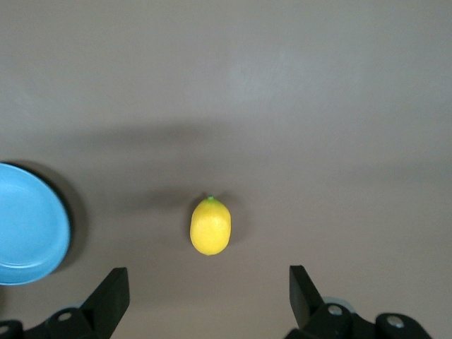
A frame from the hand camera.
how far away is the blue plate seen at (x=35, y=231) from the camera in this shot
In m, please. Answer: 0.427 m.
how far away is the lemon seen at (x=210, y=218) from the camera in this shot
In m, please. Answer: 0.381 m.
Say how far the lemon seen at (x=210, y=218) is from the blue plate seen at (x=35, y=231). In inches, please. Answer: 11.2 in.
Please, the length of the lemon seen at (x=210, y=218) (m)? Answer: 0.084 m.
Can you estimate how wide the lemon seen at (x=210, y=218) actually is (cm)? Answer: 5.6 cm.
